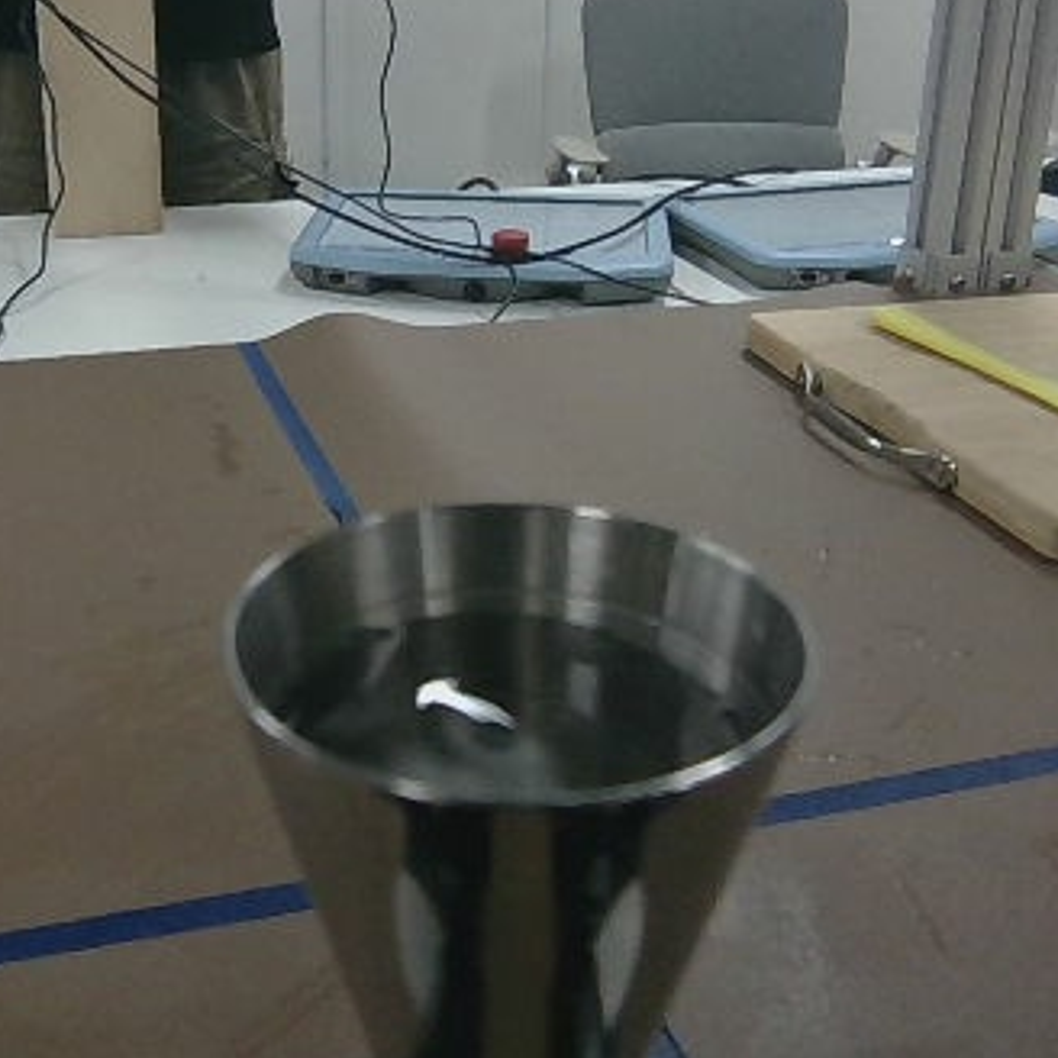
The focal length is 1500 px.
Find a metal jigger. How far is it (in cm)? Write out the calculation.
Pixel: (553, 875)
Edges: (279, 811), (753, 811)
Apparent size = 753 - 279 = 474 px
Real size ~ 6.0 cm
Depth = focal length * real size / apparent size = 1500 * 6.0 / 474 = 19.0 cm
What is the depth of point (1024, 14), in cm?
75.1
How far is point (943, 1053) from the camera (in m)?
0.314
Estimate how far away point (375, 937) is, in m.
0.190
